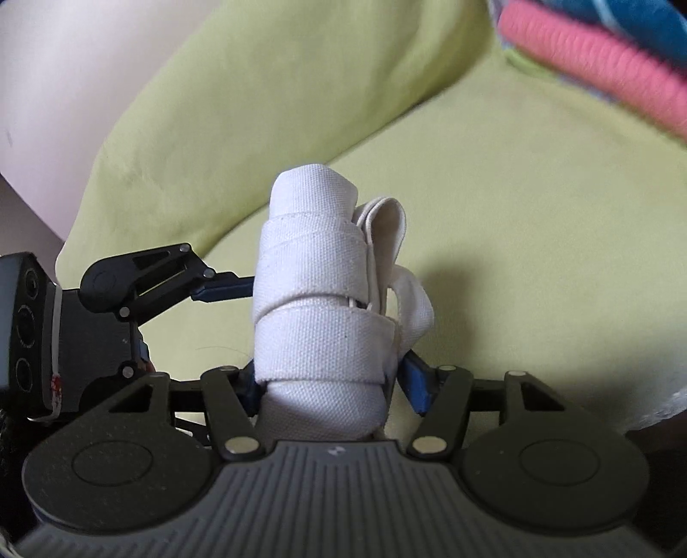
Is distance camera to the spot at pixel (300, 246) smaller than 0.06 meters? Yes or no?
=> no
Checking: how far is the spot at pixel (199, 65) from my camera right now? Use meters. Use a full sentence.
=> The range from the camera to the spot at pixel (199, 65) is 0.470 meters.
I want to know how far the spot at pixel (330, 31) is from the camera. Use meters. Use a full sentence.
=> The range from the camera to the spot at pixel (330, 31) is 0.425 meters.
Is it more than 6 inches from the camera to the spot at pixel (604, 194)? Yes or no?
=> yes
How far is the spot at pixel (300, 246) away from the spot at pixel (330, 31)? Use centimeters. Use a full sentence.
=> Measured in 3D, the distance from the spot at pixel (300, 246) to the spot at pixel (330, 31) is 53.4 centimeters.
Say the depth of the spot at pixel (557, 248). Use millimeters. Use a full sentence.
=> Along the camera's viewing axis, the spot at pixel (557, 248) is 225 millimeters out.
